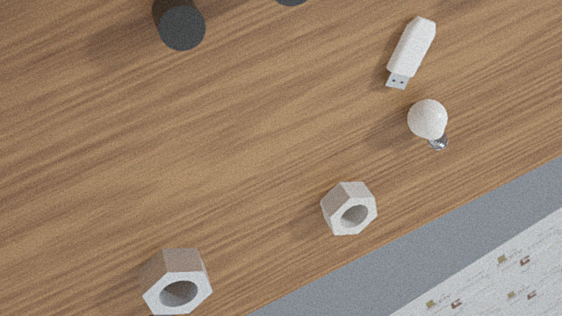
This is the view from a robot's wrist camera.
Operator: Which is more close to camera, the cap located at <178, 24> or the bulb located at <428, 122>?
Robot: the cap
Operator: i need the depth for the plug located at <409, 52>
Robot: 27.1 cm
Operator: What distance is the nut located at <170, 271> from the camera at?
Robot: 29.0 cm
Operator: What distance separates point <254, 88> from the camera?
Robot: 25.9 cm
